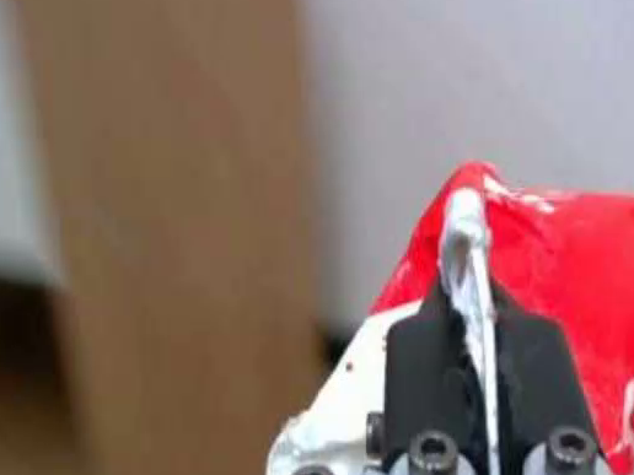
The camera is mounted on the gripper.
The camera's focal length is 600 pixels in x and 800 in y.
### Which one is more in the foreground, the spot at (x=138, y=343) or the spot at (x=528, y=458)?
spot at (x=528, y=458)

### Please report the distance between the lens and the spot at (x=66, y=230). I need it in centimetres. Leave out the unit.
33.8

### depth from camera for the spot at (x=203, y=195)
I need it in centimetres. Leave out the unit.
42.5

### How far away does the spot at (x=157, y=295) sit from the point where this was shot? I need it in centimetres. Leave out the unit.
38.9

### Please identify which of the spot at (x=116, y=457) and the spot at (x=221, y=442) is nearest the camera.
spot at (x=116, y=457)

